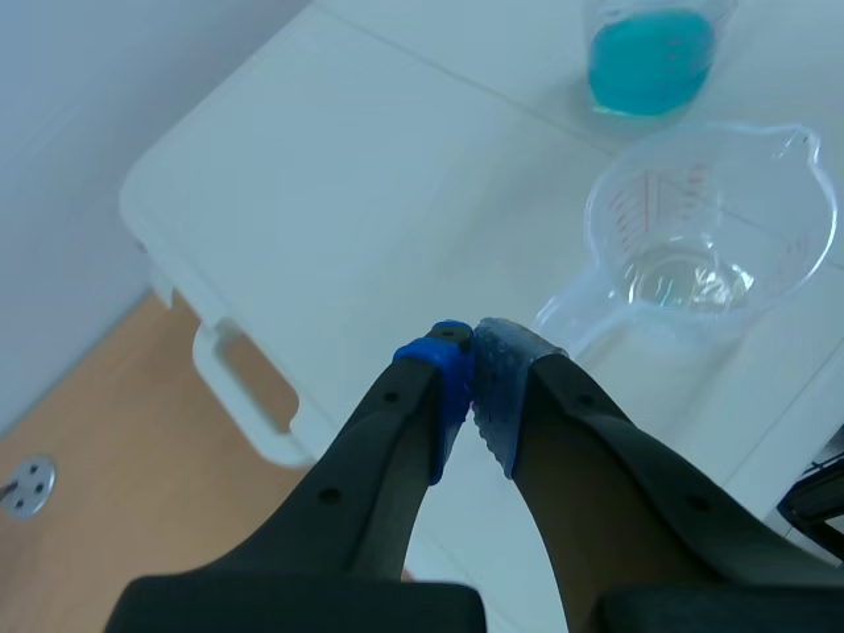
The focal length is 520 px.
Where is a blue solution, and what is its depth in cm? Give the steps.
Position in the image: (649, 58)
Edges: (590, 62), (711, 62)
Span in pixels = 711 − 590 = 121 px
Actual span ≈ 7.6 cm
Depth = focal length × actual span / span in pixels = 520 × 7.6 / 121 = 32.7 cm
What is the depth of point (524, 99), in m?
0.39
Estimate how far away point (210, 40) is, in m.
0.61
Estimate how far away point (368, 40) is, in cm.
47.1
